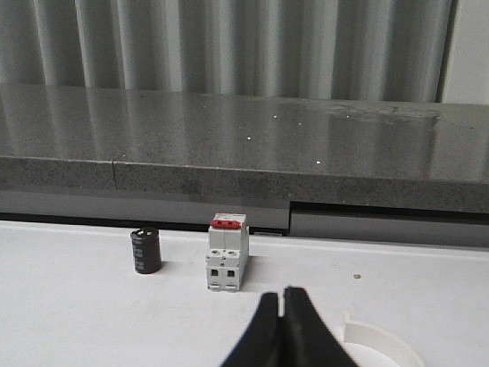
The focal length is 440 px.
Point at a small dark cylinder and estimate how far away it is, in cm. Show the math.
Pixel: (145, 238)
Endpoints: (144, 228), (148, 273)
Size in the image = √((148 − 144)² + (273 − 228)²) = 45 px
Physical size ≈ 5.2 cm
Distance from the camera = focal length × physical size / size in the image = 440 × 5.2 / 45 = 50.8 cm
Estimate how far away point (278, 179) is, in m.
0.554
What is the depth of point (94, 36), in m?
1.052
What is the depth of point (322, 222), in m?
0.590
